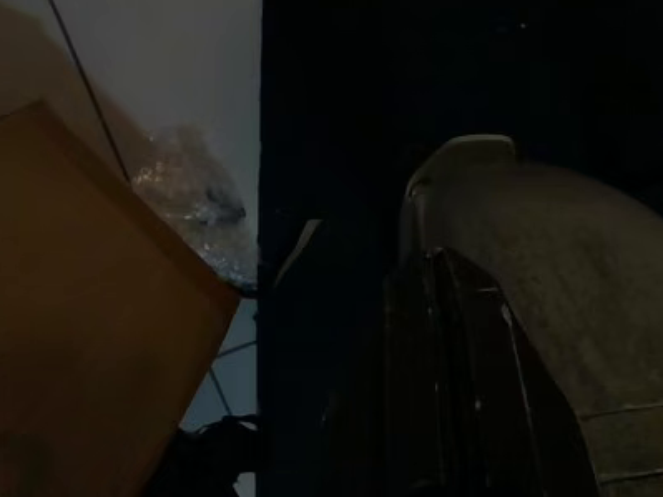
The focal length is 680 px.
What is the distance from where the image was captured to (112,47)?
1.987ft

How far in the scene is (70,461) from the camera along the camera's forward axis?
16.75 inches

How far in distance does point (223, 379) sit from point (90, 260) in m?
0.243

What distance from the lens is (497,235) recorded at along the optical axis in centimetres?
15.7

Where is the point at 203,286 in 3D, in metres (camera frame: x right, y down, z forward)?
(-0.102, 0.029, 0.566)

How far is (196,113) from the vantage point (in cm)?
62.5

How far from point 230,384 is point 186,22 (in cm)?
35.2

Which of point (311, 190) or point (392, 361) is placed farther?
point (311, 190)

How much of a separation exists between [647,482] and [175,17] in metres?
0.593

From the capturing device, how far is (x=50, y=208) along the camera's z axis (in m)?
0.496

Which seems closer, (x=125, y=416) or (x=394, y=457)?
(x=394, y=457)

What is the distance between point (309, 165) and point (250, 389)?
236mm

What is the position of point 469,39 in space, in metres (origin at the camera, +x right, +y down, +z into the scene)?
(0.132, -0.202, 0.633)

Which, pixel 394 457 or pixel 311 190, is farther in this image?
pixel 311 190

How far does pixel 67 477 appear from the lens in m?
0.420

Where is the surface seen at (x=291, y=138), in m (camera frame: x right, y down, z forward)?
(-0.037, -0.104, 0.638)

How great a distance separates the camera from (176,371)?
0.513 m

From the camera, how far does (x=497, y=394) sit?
0.250ft

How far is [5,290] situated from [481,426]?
0.429 metres

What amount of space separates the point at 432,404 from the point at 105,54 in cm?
60.2

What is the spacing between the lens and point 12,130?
1.659ft

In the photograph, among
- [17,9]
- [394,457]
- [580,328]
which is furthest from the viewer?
[17,9]

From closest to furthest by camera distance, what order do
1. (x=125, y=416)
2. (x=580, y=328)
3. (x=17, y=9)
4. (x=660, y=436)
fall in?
(x=660, y=436)
(x=580, y=328)
(x=125, y=416)
(x=17, y=9)
